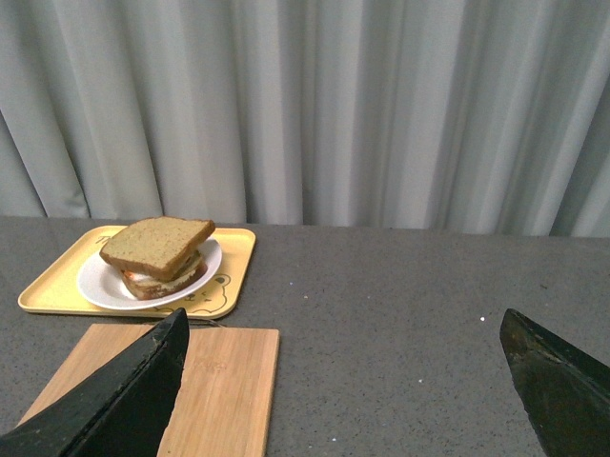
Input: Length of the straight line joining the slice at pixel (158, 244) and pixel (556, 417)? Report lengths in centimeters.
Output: 50.8 centimetres
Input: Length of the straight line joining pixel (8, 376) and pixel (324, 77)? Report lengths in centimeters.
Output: 59.5 centimetres
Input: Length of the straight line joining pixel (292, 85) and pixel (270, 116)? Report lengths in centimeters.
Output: 6.3 centimetres
